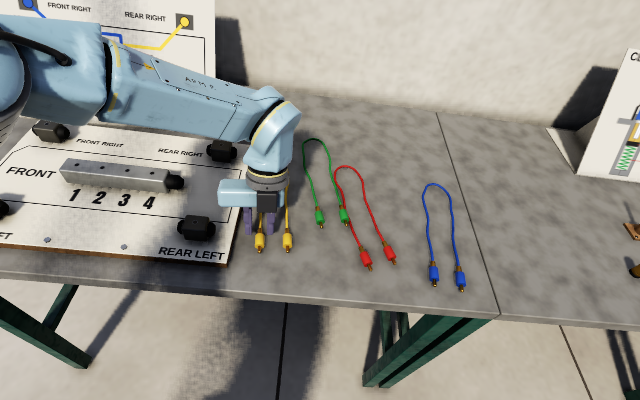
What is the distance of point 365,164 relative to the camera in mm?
780

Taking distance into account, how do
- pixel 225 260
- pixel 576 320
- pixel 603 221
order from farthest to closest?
pixel 603 221, pixel 576 320, pixel 225 260

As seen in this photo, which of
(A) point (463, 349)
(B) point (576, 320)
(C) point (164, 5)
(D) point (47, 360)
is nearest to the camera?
(B) point (576, 320)

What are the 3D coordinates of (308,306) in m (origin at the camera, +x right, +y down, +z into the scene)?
(-0.049, 0.455, 1.407)

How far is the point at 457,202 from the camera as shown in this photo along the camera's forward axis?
74.1 cm

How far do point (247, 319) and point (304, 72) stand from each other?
0.97m

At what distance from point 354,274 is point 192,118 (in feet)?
1.24

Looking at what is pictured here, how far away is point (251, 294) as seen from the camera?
21.68 inches

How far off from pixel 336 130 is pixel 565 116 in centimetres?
71.1

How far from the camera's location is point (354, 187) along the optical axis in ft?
2.39

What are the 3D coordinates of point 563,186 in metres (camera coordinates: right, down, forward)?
(0.609, -0.034, 0.825)

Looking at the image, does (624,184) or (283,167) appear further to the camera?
(624,184)

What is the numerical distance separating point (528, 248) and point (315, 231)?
0.45m

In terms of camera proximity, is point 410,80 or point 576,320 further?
point 410,80

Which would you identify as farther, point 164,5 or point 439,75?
point 439,75

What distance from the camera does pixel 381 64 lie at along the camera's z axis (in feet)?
2.89

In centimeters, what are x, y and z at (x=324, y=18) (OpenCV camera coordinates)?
(1.1, -43.9, 79.7)

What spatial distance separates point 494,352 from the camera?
1387 millimetres

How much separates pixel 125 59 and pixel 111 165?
0.37 meters

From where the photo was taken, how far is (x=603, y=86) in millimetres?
909

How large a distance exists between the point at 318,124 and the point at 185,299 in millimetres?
961

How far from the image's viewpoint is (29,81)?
244mm

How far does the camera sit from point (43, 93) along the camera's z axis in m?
0.26
